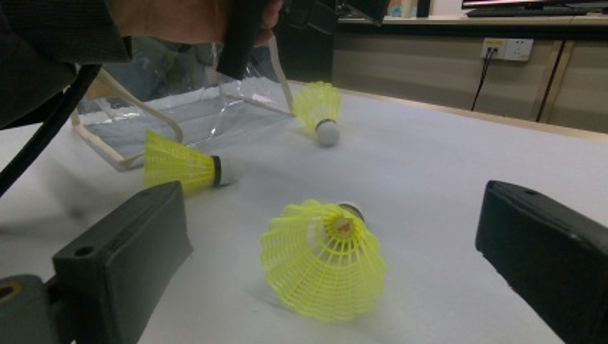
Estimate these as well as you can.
I'm about to grab the yellow plastic shuttlecock at pixel <323, 264>. How wide is it (millimeters)?
Roughly 64 millimetres
